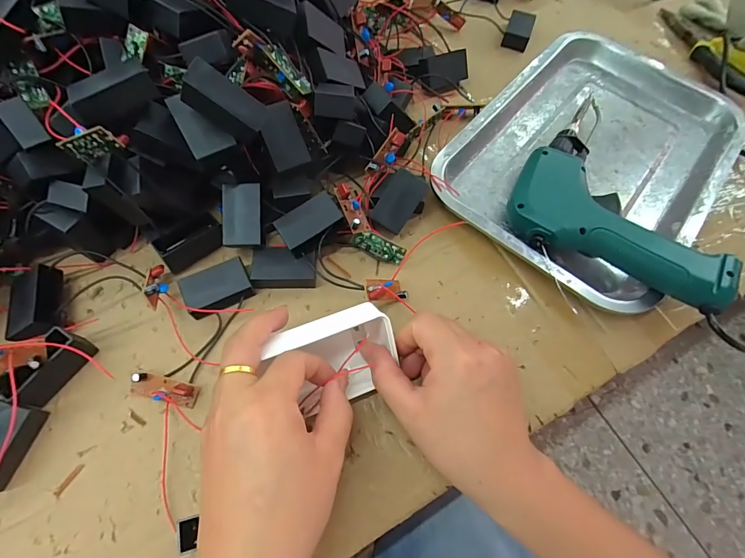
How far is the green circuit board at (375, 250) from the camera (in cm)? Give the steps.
Edge pixels: (353, 235), (402, 260)
True span ≈ 4.5 cm
Span in the image = √((402 − 353)² + (260 − 235)²) = 55 px
Focal length ≈ 380 px
Distance = focal length × true span / span in the image = 380 × 4.5 / 55 = 31.1 cm
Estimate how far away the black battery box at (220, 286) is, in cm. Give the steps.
Edge pixels: (183, 301), (248, 275)
True span ≈ 5.3 cm
Span in the image = √((248 − 183)² + (301 − 275)²) = 70 px
Distance = focal length × true span / span in the image = 380 × 5.3 / 70 = 28.8 cm
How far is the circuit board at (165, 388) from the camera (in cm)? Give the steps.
Edge pixels: (131, 381), (197, 397)
True span ≈ 4.6 cm
Span in the image = √((197 − 131)² + (397 − 381)²) = 68 px
Distance = focal length × true span / span in the image = 380 × 4.6 / 68 = 25.7 cm
